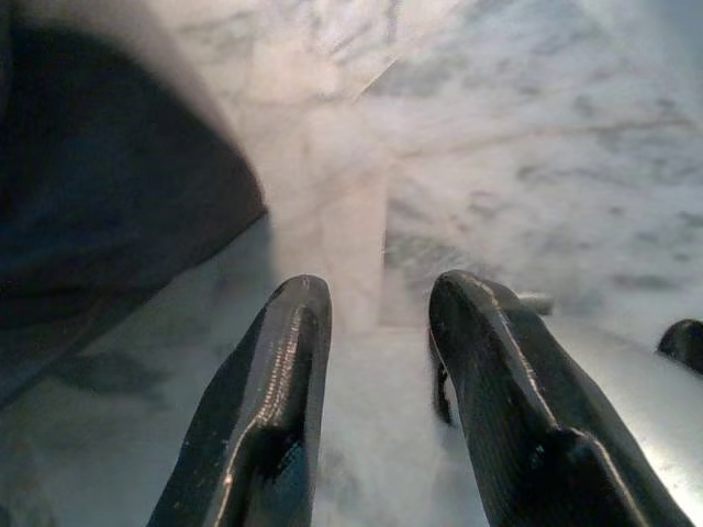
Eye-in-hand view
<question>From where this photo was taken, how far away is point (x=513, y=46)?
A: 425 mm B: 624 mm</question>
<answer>B</answer>
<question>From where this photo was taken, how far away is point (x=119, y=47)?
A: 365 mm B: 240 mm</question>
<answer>B</answer>
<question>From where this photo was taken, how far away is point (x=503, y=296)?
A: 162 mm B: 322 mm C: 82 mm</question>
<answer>C</answer>
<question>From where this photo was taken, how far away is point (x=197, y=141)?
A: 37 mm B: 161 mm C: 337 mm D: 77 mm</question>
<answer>C</answer>
